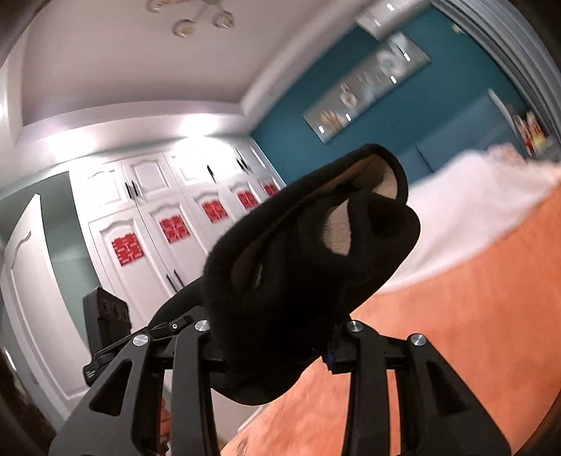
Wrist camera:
I want to know how far the surface at (432, 337) is from the camera.

Approximately 0.54 m

The surface at (107, 207) and the surface at (385, 132): which is further from the camera?

The surface at (385, 132)

Is the surface at (240, 160) out past 1 m from the camera?

Yes

please estimate depth for the surface at (138, 223)

Approximately 1.31 m

Is the gap between the camera and the surface at (307, 402) smaller than 2 m?

Yes

What distance is the surface at (304, 148) from the camera at?

Approximately 2.21 m

